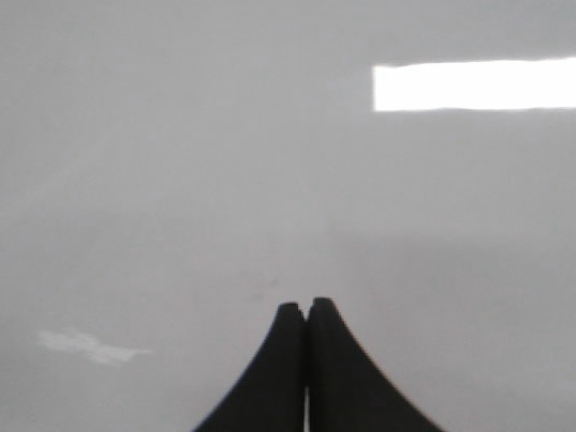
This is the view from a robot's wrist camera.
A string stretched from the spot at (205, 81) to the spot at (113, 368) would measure 14.1 cm.
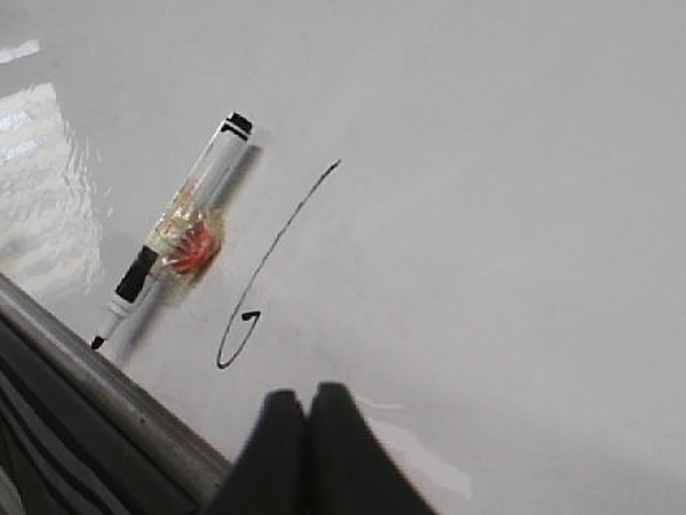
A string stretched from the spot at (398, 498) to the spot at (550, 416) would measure 18.8 cm.
